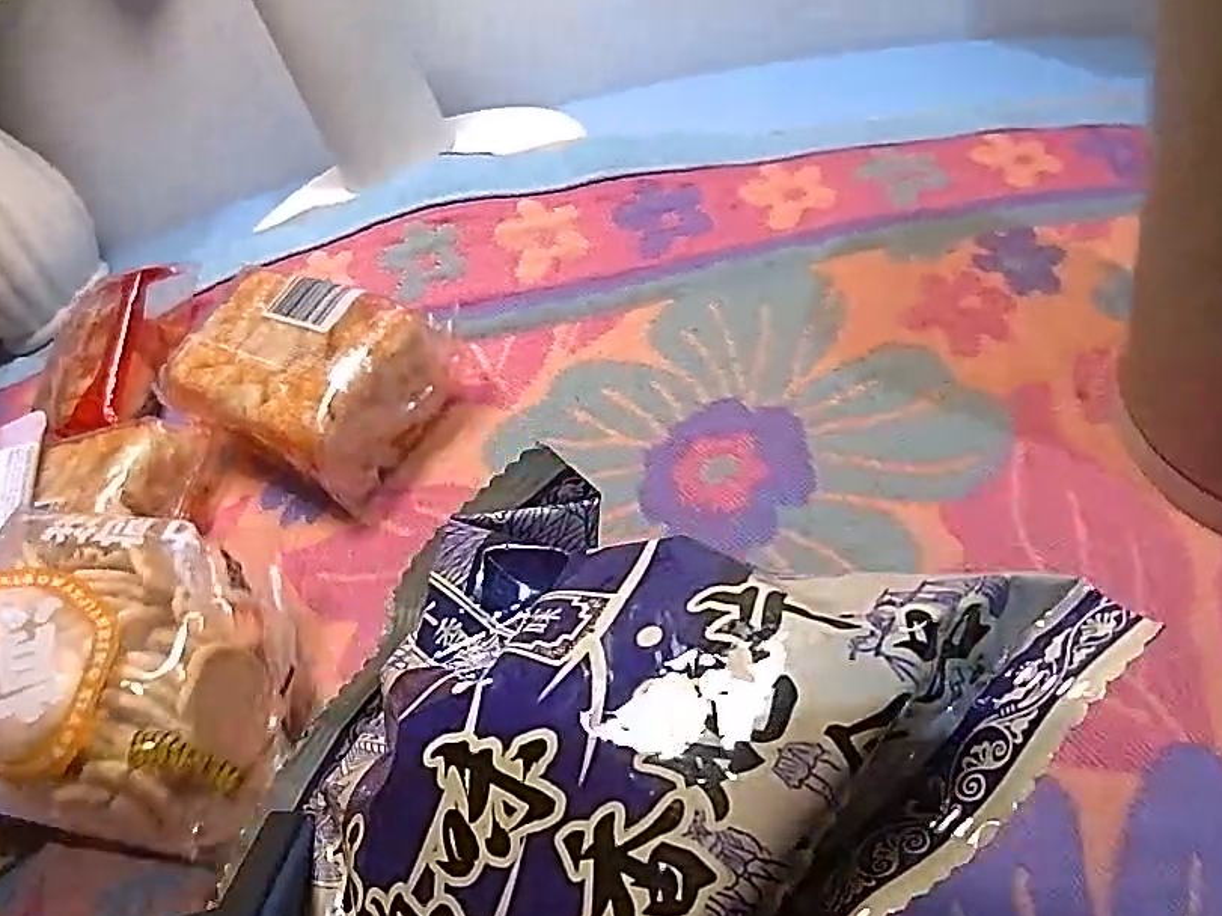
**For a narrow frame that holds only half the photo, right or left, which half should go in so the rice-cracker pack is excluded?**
right

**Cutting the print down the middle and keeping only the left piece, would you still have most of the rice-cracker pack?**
yes

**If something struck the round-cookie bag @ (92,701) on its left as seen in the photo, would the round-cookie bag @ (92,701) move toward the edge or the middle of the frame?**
the middle

